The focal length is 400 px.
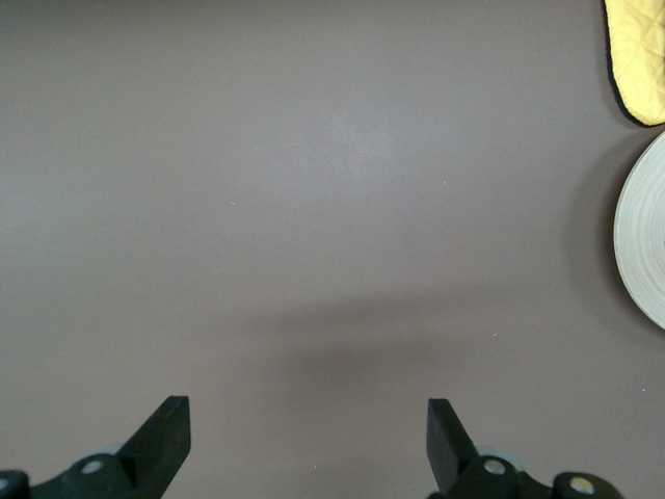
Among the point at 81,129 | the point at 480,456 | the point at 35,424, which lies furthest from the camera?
the point at 35,424

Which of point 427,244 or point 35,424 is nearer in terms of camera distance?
point 427,244

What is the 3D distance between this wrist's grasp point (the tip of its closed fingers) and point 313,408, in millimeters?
422

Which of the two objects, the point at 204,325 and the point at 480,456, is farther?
the point at 204,325

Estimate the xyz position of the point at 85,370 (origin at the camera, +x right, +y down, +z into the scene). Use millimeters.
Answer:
(-359, 167, 573)

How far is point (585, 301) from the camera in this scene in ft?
1.719

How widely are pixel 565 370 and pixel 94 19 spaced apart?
77.9 centimetres

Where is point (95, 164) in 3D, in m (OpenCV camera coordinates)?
(-0.327, -0.121, 0.543)

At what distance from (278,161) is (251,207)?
70 millimetres

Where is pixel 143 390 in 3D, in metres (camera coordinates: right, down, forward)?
(-0.274, 0.194, 0.570)

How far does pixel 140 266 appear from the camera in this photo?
55.3 cm

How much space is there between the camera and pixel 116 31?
0.525 metres

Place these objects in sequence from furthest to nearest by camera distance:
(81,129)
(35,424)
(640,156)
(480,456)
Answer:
(35,424), (81,129), (640,156), (480,456)

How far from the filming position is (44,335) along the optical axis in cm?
57.1

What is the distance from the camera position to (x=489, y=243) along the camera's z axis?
522 millimetres

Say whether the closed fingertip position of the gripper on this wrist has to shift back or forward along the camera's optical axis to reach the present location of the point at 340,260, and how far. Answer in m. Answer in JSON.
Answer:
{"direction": "forward", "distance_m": 0.370}

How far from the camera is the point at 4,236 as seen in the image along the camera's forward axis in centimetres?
56.0

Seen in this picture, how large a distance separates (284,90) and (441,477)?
1.615ft

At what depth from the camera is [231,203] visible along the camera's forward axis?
0.537m

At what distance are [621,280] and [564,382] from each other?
15.3cm

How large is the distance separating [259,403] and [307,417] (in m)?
0.069

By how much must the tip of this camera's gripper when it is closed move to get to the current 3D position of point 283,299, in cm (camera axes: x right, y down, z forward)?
(-6.1, 0.0, 38.0)

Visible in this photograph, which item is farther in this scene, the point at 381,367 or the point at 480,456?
the point at 381,367

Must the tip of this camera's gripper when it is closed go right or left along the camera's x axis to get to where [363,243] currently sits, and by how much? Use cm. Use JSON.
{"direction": "right", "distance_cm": 4.6}

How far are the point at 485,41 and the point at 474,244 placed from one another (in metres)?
0.256

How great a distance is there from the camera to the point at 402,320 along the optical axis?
0.537 metres

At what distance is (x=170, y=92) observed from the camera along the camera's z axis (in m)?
0.528
